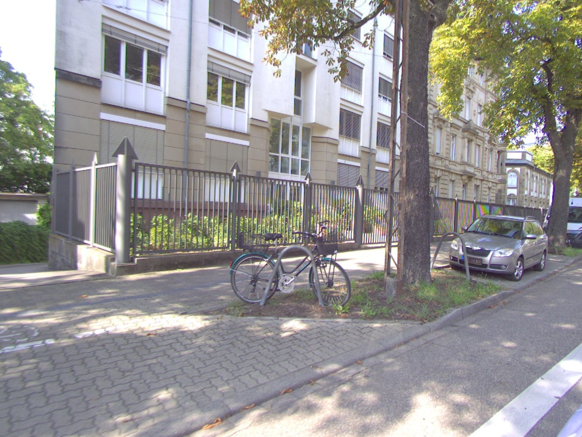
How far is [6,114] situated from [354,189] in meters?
24.1

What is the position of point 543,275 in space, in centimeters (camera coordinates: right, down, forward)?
(657, 142, 923)

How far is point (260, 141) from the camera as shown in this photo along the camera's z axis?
16.4 meters

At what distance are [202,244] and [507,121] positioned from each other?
14554 mm

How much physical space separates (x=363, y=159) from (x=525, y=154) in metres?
36.4

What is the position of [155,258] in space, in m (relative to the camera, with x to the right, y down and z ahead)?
(-2.63, 0.74, 7.29)

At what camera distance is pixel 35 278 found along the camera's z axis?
635 centimetres

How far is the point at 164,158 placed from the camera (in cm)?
1353

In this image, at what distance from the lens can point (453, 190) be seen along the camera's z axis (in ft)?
103

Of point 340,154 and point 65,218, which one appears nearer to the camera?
point 65,218

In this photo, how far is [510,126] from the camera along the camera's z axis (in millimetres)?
16171

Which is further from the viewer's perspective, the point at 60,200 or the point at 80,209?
the point at 60,200

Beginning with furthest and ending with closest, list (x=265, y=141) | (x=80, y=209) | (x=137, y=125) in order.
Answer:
(x=265, y=141) → (x=137, y=125) → (x=80, y=209)

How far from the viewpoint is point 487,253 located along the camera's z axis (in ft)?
27.4

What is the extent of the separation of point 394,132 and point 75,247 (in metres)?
7.67

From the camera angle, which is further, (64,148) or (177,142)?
(177,142)

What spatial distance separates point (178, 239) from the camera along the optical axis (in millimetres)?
9632

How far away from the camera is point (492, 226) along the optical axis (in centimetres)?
935

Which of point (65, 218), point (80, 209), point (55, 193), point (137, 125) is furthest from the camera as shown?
point (137, 125)

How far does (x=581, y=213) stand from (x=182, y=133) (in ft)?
61.5

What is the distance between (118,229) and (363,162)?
17046mm

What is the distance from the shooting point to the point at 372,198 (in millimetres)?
12478

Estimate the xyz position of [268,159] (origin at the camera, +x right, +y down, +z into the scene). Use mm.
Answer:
(-1143, -2966, 19222)
